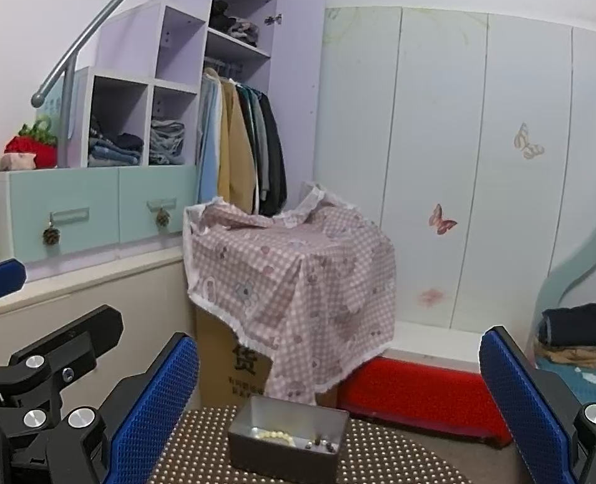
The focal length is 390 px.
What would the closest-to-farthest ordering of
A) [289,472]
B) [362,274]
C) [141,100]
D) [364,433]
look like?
[289,472] < [364,433] < [141,100] < [362,274]

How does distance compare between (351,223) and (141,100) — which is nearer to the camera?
(141,100)

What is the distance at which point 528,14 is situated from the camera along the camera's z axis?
1.274m

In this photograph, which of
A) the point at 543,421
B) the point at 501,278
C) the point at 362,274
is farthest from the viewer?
the point at 501,278

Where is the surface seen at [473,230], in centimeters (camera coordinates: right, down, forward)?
(75.9, -4.9, 155.8)

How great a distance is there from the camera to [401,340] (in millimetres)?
1557

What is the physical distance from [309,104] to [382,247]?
2.464ft

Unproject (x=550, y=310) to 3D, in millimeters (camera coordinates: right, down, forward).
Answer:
(1036, 292, 1331)

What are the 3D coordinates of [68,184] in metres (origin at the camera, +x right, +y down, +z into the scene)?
(-0.647, -0.156, 0.940)

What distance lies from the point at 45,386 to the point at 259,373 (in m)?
1.223

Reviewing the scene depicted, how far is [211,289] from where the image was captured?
124.2 cm

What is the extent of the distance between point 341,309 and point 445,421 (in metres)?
0.687

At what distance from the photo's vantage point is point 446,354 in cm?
141.9

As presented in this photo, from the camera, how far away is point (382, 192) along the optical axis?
67.41 inches

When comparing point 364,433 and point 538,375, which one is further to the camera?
point 364,433

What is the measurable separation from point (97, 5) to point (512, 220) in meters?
1.948

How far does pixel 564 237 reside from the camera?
4.496 feet

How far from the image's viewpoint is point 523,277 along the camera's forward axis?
148.1 cm

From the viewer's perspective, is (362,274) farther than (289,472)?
Yes

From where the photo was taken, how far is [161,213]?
1.268 m

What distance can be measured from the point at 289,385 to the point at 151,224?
2.267ft

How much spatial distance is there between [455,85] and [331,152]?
25.82 inches

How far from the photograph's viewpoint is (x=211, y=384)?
1.378 m
